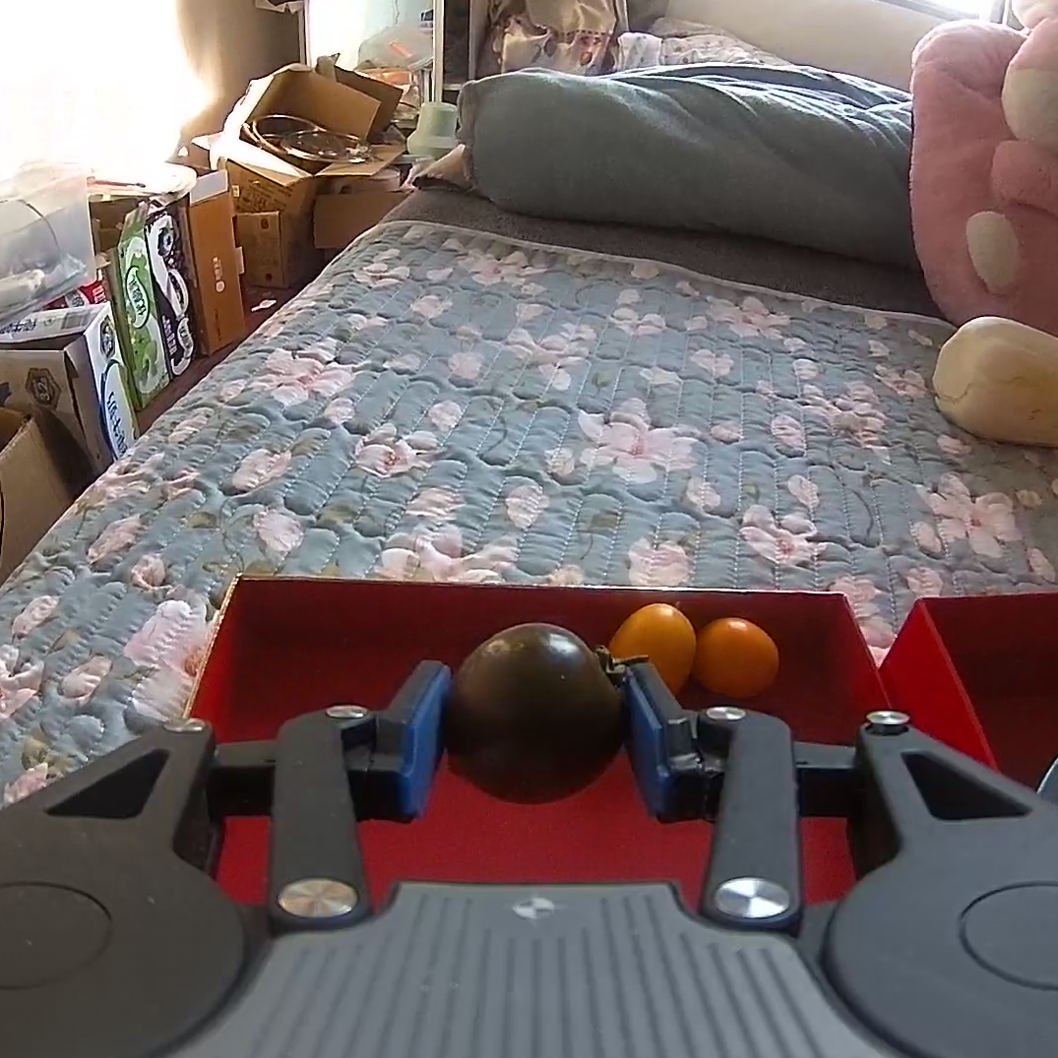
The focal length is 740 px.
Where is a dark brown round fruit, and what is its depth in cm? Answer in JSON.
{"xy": [533, 714], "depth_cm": 12.9}
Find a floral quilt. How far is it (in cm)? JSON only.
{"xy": [467, 406], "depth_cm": 41.5}
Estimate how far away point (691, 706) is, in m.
0.27
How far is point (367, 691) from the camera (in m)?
0.26
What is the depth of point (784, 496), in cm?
37.7
